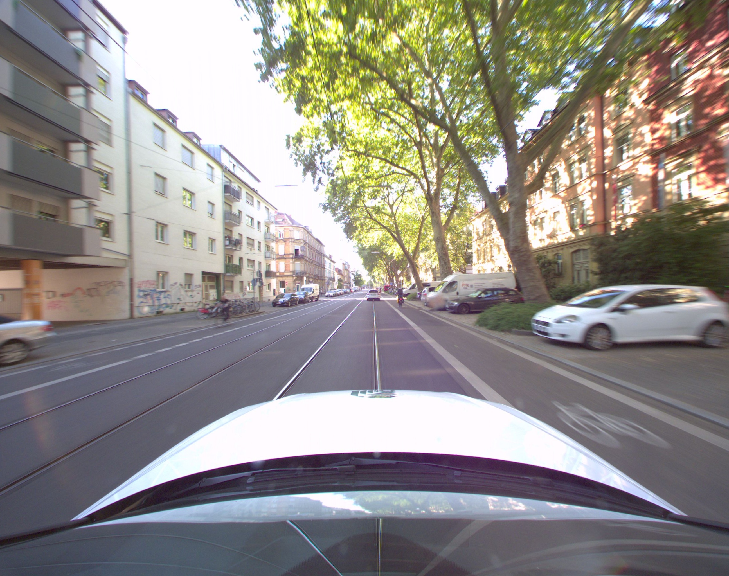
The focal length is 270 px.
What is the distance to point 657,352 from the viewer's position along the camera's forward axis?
19.4ft

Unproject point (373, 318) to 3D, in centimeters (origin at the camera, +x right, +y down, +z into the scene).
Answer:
(21, 162, 1408)

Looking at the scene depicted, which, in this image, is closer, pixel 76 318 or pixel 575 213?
pixel 76 318

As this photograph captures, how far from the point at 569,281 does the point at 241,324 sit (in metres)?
24.9

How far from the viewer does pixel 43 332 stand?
7.45m

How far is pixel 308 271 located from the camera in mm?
65646

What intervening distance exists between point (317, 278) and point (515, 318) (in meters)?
68.2

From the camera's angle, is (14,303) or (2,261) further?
(14,303)

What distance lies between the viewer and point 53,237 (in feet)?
38.5

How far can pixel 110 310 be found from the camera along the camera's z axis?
660 inches

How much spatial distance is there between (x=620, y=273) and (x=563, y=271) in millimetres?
7934

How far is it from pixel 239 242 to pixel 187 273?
1038 cm

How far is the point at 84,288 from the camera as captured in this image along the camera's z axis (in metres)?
16.8

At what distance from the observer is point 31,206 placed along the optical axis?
12.3 m

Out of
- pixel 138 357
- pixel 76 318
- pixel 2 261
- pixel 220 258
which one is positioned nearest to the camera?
pixel 138 357

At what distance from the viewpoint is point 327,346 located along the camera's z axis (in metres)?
7.40

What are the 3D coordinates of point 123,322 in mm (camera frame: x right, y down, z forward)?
(-14210, 2065, 15773)

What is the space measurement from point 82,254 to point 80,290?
19.7ft

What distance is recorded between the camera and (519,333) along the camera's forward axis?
853cm

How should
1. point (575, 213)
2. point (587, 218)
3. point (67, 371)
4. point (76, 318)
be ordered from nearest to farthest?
point (67, 371) → point (76, 318) → point (587, 218) → point (575, 213)

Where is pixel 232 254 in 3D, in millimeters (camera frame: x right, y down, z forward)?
(-14884, -3454, 29674)

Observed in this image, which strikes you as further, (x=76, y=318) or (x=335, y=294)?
(x=335, y=294)

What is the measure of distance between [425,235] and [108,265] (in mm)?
39754
